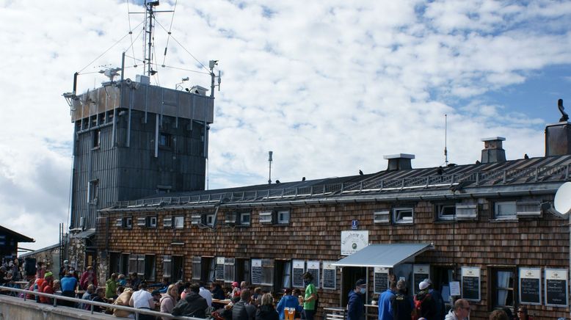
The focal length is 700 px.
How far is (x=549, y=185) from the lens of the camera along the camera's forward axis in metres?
17.8

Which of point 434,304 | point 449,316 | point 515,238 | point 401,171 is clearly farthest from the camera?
point 401,171

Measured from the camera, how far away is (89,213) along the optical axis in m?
42.6

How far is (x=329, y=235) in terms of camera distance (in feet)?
77.9

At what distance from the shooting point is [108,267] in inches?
1453

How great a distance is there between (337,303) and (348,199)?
3500mm

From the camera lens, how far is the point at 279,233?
84.5 feet

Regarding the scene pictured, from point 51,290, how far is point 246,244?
9623 mm

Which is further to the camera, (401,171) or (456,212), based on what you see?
(401,171)

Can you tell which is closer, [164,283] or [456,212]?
[456,212]

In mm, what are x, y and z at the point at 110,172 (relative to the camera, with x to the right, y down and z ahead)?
(-10374, 718, 41250)

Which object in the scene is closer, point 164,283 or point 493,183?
point 493,183

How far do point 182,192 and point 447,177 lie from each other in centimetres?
2015

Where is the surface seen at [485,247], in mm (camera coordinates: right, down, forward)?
(5513, 2418, 19188)

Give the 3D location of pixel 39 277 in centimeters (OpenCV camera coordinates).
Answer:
(-809, 387, 2286)

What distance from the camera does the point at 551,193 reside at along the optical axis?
17.7 metres

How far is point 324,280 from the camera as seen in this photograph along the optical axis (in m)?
23.8

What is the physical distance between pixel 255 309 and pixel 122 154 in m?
29.9

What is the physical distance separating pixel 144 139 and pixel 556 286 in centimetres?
2899

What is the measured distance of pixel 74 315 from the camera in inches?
635

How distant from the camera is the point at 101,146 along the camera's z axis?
138 ft

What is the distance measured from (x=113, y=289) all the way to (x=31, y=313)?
14.5 ft

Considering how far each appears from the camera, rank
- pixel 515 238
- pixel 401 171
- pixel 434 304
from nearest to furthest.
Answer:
1. pixel 434 304
2. pixel 515 238
3. pixel 401 171
